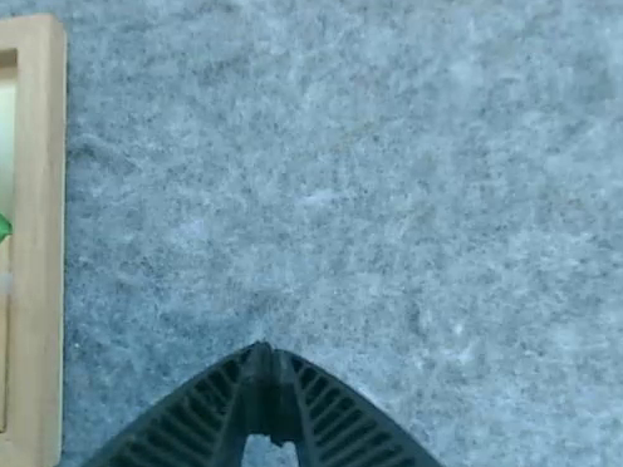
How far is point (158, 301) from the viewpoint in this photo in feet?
0.477

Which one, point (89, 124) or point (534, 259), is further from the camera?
point (89, 124)

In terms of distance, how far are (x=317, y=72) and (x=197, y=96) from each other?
3.3 cm

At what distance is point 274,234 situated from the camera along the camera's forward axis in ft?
0.479

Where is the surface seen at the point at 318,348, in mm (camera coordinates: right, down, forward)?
(2, 28, 139)

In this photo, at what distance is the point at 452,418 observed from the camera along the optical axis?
0.132m

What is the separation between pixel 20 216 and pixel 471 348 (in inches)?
4.63

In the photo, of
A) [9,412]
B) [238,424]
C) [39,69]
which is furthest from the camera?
[39,69]

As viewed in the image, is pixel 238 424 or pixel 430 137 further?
pixel 430 137

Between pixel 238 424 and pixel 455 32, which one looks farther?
pixel 455 32

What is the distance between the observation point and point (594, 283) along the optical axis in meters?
0.136

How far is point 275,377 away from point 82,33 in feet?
0.386

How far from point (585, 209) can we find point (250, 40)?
0.098 meters

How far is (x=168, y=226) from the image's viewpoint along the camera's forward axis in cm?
15.0

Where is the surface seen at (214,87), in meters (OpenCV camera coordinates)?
(-0.027, -0.040, 0.157)

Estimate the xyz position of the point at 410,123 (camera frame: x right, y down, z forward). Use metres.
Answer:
(0.026, -0.029, 0.149)

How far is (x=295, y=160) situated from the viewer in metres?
0.150

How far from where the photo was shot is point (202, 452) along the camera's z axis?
89 millimetres

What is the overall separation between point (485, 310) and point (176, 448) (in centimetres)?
8.1

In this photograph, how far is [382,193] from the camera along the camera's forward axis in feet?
0.478

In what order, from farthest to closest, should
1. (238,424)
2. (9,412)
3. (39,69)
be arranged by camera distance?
(39,69) → (9,412) → (238,424)

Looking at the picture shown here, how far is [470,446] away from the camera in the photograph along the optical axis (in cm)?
13.1

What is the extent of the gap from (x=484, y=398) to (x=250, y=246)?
0.068 m
